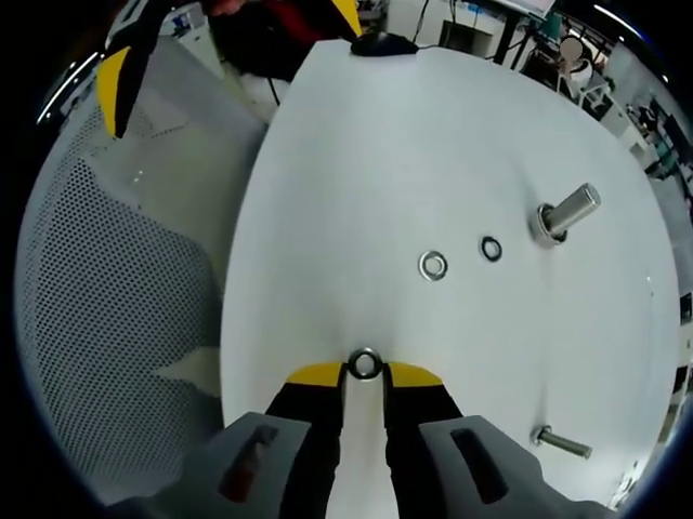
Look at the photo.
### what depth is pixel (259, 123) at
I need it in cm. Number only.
18.6

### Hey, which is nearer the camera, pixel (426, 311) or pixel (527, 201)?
pixel (426, 311)

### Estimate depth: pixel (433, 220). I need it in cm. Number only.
15.0

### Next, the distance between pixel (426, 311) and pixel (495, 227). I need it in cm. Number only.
8.6

